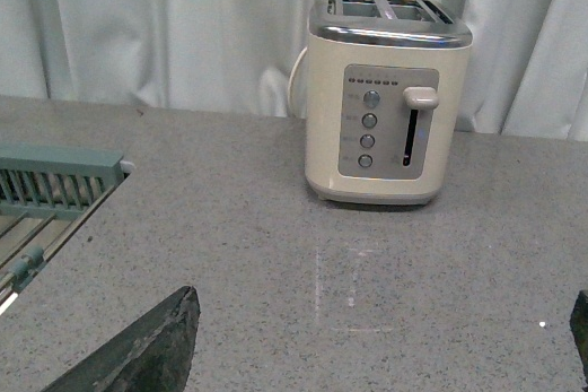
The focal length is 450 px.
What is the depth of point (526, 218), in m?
0.50
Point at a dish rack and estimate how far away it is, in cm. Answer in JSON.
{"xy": [35, 188], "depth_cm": 58.6}
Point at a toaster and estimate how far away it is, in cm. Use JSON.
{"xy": [388, 55], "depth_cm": 39.3}
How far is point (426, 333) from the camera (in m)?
0.35
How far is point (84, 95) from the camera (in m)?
0.71
